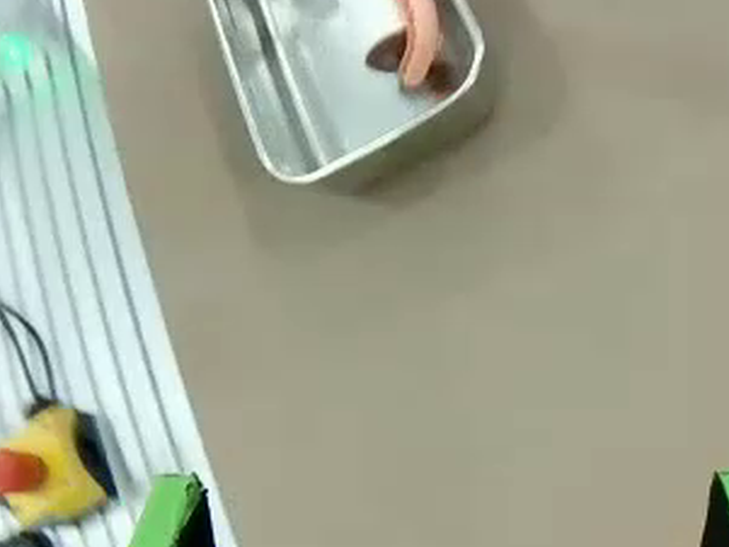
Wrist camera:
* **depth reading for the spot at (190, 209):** 522 millimeters
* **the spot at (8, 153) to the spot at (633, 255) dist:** 645 millimeters
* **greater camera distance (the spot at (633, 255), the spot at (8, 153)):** the spot at (8, 153)
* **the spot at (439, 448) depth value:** 431 millimeters
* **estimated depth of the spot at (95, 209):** 752 millimeters
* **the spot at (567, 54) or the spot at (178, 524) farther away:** the spot at (567, 54)
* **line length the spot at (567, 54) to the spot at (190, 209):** 239 millimeters
